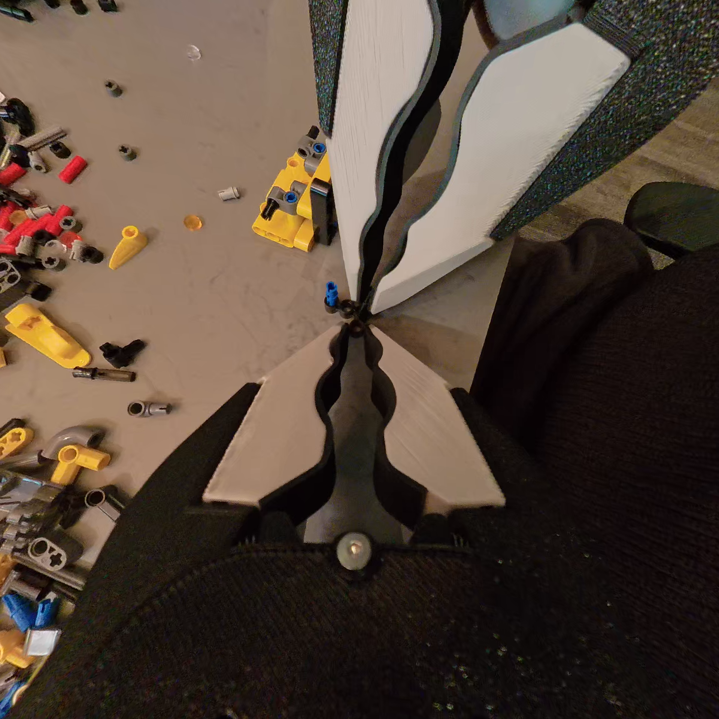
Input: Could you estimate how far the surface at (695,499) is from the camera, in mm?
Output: ~130 millimetres
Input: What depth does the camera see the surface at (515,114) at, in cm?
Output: ~7.1 centimetres
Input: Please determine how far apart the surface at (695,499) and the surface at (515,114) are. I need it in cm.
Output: ~17.0 centimetres
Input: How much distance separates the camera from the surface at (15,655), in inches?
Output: ~4.3 inches
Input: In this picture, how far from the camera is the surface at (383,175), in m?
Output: ~0.095 metres
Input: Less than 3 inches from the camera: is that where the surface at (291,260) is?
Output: No
